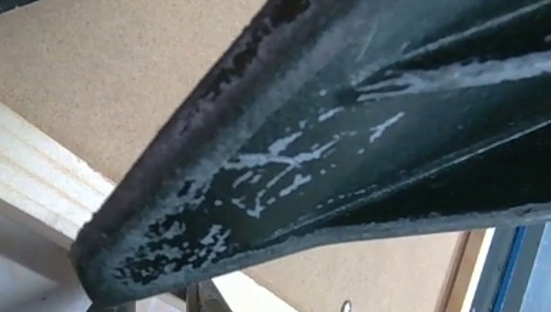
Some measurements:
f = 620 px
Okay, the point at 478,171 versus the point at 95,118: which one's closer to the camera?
the point at 478,171
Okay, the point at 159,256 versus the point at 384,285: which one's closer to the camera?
the point at 159,256
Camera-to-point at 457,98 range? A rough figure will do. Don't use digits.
seven centimetres
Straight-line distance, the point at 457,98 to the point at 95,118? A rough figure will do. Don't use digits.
nine centimetres
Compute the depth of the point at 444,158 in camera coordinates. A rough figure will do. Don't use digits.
eight centimetres
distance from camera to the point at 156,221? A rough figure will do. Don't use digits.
six centimetres
